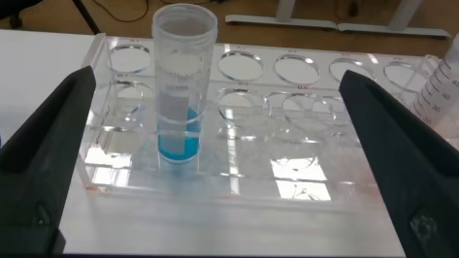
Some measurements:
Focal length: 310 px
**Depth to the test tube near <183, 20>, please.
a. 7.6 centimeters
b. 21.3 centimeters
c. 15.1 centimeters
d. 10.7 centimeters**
c.

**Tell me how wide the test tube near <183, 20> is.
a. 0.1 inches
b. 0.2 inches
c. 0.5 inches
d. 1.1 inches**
d.

